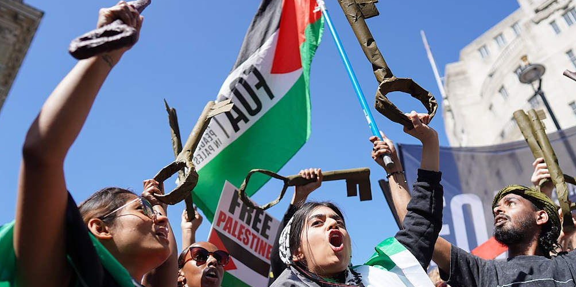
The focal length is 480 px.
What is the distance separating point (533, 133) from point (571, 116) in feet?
98.4

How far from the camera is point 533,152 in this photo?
405 cm

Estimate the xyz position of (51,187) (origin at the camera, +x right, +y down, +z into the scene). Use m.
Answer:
(-0.57, 0.11, 1.18)

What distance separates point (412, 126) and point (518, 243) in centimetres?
109

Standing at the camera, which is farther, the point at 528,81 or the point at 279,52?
the point at 528,81

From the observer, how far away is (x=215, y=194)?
4683 mm

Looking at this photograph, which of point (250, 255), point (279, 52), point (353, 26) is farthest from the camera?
point (279, 52)

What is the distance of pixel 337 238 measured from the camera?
2.22 m

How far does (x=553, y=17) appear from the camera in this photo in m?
32.4

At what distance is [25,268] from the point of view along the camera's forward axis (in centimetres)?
119

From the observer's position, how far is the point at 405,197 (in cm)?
266

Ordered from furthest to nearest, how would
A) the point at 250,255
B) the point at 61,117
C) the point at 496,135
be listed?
1. the point at 496,135
2. the point at 250,255
3. the point at 61,117

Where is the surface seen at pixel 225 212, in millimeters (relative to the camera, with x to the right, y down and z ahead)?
(-540, 596, 4171)

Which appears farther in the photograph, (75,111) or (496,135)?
(496,135)

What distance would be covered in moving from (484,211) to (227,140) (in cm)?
378

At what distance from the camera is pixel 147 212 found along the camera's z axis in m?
1.82

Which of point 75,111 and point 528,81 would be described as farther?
point 528,81

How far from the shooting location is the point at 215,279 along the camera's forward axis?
3361mm

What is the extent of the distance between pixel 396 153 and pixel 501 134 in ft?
121

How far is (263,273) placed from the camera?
4476 mm

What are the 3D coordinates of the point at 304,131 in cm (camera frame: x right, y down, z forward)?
(16, -12, 488)

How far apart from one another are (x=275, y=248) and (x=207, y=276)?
0.56 meters

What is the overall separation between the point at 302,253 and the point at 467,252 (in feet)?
3.53
